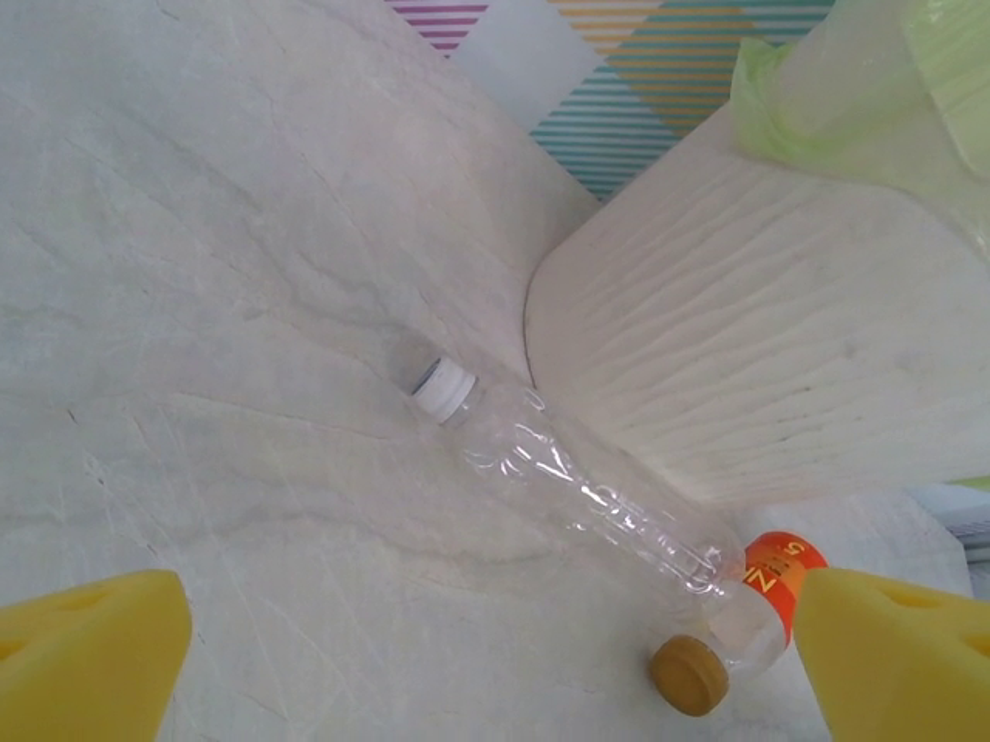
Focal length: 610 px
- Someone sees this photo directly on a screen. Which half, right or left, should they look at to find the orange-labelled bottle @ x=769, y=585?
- Right.
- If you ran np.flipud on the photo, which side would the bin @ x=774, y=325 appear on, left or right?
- Right.
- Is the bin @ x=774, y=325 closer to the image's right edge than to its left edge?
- Yes.
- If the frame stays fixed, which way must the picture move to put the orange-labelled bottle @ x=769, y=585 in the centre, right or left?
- Left.
